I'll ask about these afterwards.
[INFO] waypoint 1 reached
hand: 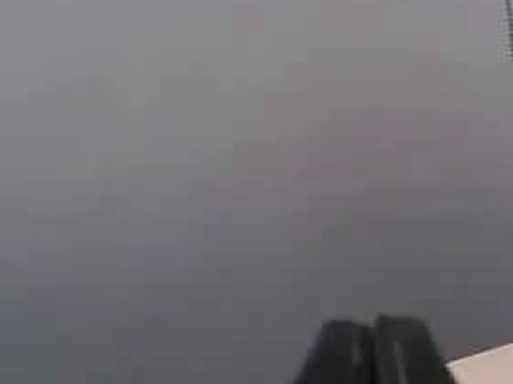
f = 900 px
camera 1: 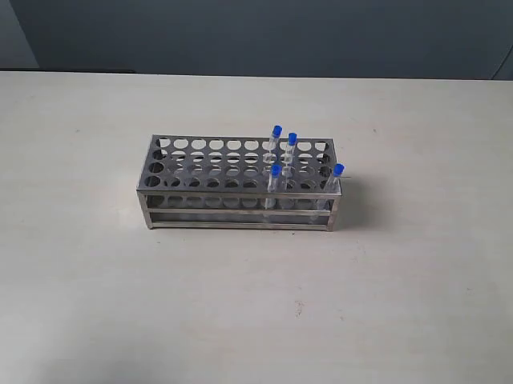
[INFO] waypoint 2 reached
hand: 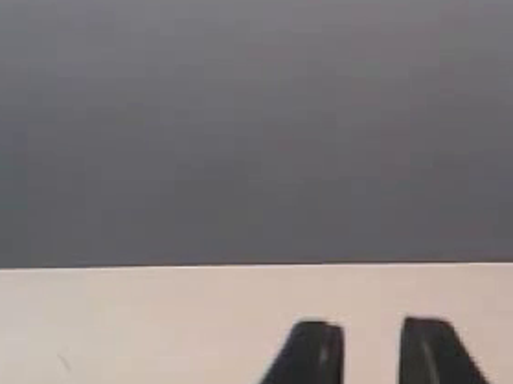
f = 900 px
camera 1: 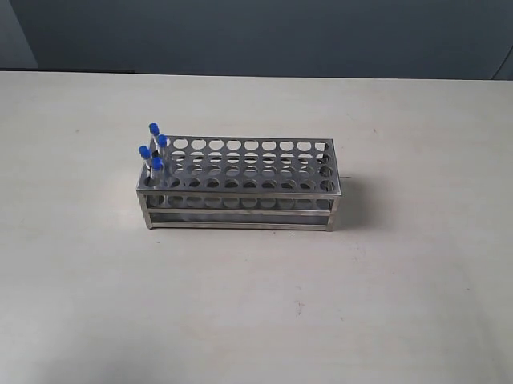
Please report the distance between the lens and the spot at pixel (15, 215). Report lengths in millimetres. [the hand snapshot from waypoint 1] 914 mm
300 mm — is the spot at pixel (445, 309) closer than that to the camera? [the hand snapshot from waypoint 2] nope
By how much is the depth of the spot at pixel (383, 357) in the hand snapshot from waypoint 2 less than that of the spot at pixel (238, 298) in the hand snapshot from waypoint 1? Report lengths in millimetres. 385 mm
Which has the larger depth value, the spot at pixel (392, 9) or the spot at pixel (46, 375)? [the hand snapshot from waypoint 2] the spot at pixel (392, 9)
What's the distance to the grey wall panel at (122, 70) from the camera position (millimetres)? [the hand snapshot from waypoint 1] 895 mm
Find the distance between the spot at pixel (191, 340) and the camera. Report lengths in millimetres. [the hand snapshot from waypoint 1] 963 mm
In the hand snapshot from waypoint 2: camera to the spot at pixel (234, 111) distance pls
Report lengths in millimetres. 932 mm
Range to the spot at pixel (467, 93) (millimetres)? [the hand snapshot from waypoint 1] 942 mm
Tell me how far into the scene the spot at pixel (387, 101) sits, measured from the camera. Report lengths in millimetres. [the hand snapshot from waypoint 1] 933 mm
